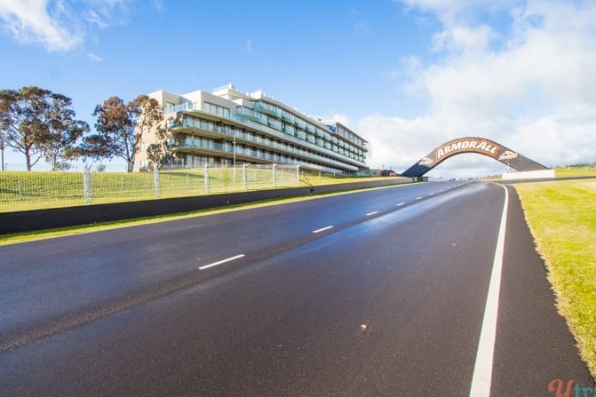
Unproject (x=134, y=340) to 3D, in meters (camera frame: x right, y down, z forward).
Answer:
(-1.65, 1.42, 3.36)

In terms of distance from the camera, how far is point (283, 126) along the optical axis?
249 feet

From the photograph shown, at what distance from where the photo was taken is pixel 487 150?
67.5m

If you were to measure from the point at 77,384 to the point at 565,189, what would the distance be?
94.4ft

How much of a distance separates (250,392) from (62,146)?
176 feet

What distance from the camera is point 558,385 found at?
2.59 metres

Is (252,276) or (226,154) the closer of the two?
(252,276)

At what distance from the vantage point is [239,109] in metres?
62.3

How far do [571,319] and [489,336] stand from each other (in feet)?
3.79

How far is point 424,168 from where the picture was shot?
73.8 m

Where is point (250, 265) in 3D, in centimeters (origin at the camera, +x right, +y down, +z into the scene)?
(-87, 121, 599)

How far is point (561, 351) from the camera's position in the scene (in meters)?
3.05

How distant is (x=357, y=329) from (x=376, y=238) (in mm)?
4982

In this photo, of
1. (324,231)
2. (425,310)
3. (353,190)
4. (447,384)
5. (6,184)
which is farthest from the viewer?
(353,190)

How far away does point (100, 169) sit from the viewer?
16.6 meters

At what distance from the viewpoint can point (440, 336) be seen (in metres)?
3.35

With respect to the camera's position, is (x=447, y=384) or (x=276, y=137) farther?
(x=276, y=137)

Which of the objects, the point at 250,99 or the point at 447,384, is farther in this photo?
the point at 250,99

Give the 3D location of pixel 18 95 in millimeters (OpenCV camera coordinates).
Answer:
(-34765, -12836, 40190)

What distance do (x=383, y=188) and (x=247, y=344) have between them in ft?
109

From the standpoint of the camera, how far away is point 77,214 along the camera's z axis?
12.3 m

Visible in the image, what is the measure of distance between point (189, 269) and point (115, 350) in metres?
2.67

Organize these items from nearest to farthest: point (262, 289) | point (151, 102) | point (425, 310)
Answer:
point (425, 310) < point (262, 289) < point (151, 102)
